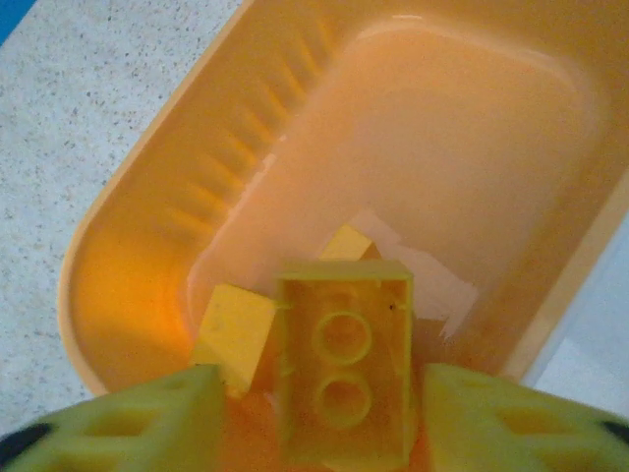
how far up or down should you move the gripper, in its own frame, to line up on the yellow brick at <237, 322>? Down: 2.9 cm.
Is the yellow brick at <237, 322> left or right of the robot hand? left
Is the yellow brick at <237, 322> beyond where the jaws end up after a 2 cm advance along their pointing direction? Yep.
